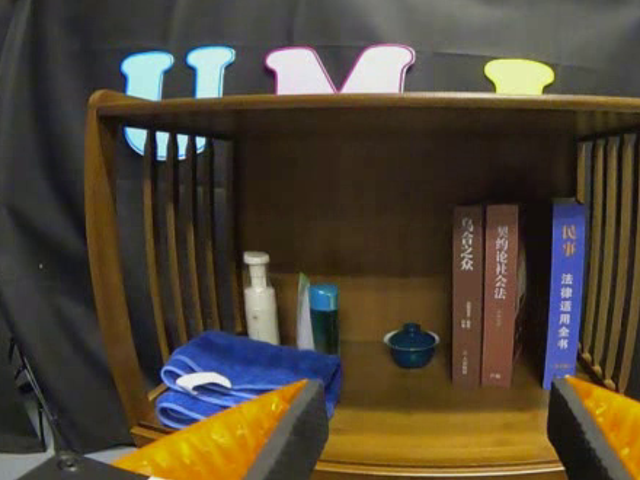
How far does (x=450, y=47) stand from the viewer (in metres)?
0.952

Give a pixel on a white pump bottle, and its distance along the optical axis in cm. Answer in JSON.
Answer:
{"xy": [261, 300], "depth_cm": 64.3}

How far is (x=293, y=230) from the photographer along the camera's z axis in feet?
2.437

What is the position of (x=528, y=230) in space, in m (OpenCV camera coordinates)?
(0.276, -0.011, 0.593)

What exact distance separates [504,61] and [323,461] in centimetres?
96.0

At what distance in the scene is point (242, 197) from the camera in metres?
0.755

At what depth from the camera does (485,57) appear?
3.087ft

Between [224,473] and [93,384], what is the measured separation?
143.0cm

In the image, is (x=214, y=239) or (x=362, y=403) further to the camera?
(x=214, y=239)

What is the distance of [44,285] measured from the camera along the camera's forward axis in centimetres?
122.3

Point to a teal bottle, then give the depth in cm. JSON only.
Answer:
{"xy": [325, 317], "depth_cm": 62.2}

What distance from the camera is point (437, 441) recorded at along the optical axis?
44.3 centimetres

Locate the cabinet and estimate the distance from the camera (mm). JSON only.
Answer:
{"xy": [390, 285], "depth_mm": 717}

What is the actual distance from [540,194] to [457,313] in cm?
25.5

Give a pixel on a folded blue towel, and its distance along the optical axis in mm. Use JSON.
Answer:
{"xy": [237, 373], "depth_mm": 509}

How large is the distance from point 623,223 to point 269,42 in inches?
35.33

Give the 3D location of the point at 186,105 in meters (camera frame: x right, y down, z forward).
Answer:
(-0.121, -0.127, 0.390)

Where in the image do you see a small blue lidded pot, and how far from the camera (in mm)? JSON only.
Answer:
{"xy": [412, 345], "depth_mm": 612}

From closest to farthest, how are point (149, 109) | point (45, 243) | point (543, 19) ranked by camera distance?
point (149, 109) → point (543, 19) → point (45, 243)

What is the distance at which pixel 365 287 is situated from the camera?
72.8cm

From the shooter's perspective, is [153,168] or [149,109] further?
[153,168]

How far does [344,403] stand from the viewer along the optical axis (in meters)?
0.547
